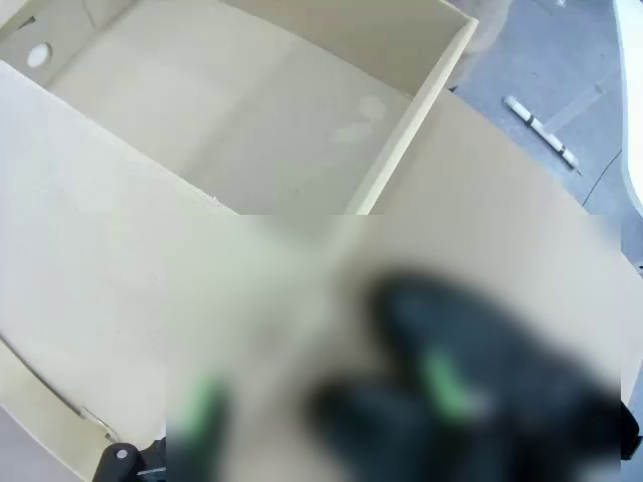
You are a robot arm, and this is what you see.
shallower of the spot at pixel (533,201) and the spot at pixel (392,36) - the spot at pixel (392,36)
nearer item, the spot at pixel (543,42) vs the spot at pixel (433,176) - the spot at pixel (433,176)
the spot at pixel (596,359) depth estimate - 0.301 metres
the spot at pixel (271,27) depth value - 0.317 metres
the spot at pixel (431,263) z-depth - 0.291 metres
